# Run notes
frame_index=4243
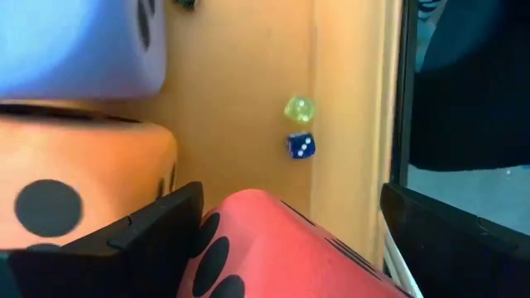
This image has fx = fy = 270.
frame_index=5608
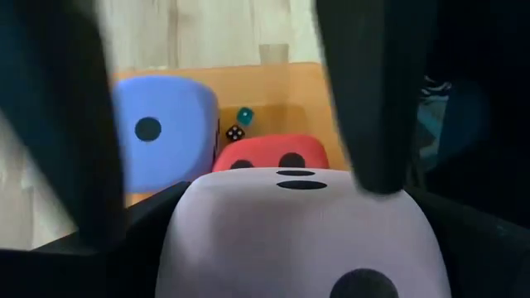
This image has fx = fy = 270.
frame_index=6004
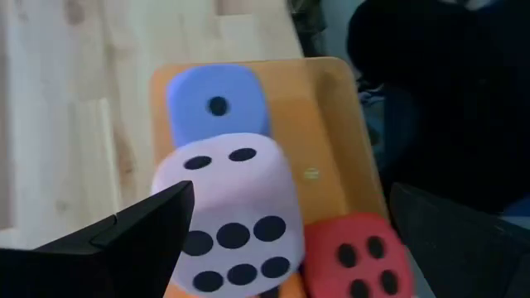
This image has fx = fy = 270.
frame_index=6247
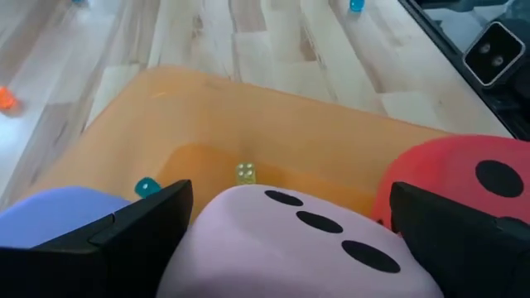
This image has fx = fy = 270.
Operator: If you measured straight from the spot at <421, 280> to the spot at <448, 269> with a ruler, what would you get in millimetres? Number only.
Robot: 14
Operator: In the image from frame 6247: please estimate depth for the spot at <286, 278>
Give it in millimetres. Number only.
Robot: 60
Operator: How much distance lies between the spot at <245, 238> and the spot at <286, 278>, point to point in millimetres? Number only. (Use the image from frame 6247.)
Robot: 14
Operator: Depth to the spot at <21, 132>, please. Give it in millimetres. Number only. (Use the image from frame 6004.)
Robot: 268
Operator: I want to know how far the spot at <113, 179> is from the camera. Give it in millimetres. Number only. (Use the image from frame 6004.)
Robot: 273
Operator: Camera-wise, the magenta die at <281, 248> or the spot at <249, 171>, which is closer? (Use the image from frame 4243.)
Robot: magenta die at <281, 248>
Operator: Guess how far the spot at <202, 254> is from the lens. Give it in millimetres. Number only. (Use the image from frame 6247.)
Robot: 67
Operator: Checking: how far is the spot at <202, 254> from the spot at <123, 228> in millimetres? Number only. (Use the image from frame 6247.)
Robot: 21
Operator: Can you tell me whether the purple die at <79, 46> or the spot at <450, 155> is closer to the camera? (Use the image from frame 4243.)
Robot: purple die at <79, 46>
